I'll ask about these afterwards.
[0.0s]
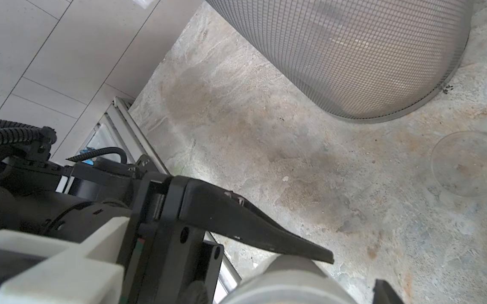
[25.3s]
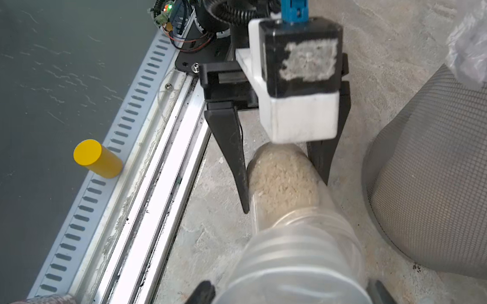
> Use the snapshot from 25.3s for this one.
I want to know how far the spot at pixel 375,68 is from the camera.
47.5 centimeters.
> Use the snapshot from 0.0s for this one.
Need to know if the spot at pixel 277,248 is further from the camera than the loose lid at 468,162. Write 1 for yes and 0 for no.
0
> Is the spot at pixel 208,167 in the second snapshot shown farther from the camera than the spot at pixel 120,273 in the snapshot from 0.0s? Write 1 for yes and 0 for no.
1
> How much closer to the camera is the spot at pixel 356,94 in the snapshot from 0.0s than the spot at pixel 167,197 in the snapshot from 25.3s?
13.2 centimeters.
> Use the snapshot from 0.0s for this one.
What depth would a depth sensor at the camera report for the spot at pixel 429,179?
28.5 centimeters.
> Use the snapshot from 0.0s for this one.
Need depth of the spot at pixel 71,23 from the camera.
61.0 centimeters.
